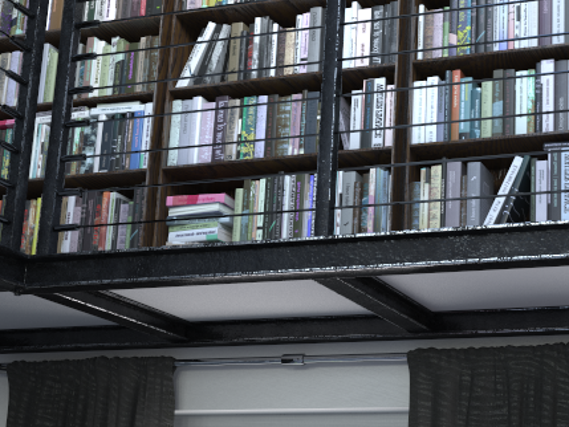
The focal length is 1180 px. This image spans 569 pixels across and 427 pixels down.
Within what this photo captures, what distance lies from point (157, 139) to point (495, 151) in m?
1.21

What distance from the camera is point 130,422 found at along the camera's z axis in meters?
4.10

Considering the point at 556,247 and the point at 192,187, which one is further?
the point at 192,187

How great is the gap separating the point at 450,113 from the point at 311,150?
0.49 metres

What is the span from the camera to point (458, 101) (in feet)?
12.2

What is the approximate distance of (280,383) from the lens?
4009 mm

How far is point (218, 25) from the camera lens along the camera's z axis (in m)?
4.21

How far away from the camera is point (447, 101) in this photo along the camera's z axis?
146 inches

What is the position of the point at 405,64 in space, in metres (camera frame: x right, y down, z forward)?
(0.40, -0.49, 3.89)

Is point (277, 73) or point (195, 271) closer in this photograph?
point (195, 271)

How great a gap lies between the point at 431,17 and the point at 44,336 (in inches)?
72.0

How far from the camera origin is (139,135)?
4193 mm

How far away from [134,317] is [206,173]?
57 centimetres

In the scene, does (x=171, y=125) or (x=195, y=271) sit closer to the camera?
(x=195, y=271)

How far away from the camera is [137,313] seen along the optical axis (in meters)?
3.90

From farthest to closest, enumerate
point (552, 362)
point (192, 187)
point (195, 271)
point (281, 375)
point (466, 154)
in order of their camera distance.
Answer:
1. point (192, 187)
2. point (281, 375)
3. point (466, 154)
4. point (552, 362)
5. point (195, 271)

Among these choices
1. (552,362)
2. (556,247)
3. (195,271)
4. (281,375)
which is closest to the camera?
(556,247)

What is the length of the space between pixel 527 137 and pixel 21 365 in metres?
2.03

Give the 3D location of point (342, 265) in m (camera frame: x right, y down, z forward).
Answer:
(0.15, 0.13, 2.99)

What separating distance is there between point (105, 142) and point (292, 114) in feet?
2.34

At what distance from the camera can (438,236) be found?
2891 mm

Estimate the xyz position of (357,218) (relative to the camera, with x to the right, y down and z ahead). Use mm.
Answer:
(232, 15, 3745)

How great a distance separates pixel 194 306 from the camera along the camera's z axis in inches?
153
